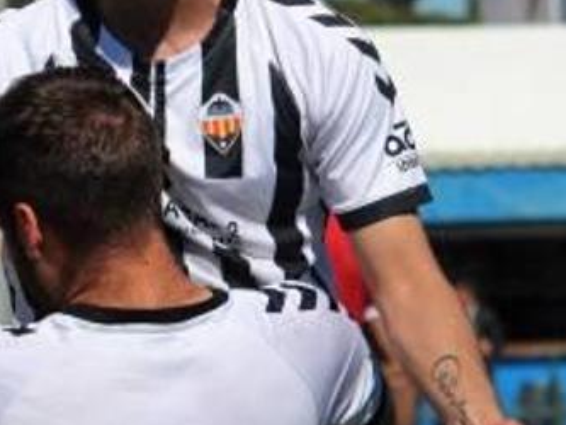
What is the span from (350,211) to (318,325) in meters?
0.75

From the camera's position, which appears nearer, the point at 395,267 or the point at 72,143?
the point at 72,143

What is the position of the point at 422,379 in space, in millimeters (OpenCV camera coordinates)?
(232, 279, 5733)

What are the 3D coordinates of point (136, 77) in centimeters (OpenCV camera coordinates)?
(-25, -23, 582)

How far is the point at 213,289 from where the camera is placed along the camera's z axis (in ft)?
16.8

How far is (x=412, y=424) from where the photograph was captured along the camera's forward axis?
375 inches

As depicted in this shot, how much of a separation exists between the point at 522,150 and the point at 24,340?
3207 centimetres

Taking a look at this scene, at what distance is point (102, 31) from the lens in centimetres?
586

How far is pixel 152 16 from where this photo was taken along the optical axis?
585cm

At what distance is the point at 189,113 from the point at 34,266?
908 mm

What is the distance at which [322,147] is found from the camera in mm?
5813

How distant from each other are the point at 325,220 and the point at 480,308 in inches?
874

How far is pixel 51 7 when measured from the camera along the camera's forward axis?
588 cm

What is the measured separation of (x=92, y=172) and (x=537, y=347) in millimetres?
31152

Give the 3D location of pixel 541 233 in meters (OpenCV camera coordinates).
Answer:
(2.78, 0.23, 37.02)

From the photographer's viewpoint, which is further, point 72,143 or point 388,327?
point 388,327

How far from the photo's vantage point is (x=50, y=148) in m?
4.82

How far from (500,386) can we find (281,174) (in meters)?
28.2

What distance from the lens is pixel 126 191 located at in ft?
15.8

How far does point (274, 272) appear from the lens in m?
5.82
